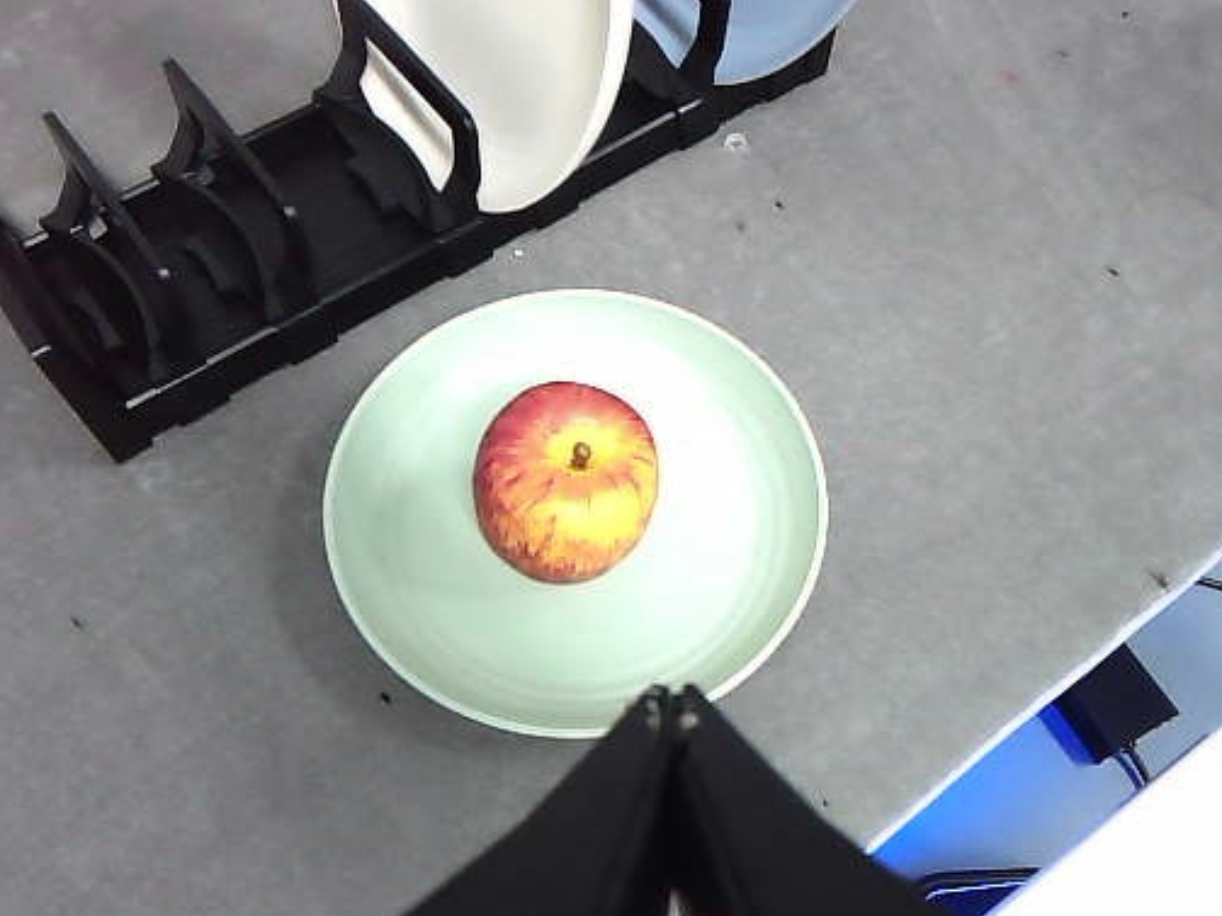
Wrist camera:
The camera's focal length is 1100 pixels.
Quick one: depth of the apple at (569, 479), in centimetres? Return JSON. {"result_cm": 39.5}
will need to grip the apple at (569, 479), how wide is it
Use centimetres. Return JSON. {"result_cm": 6.7}
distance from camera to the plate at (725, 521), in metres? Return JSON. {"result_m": 0.458}
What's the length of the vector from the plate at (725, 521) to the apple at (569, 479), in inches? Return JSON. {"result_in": 3.5}
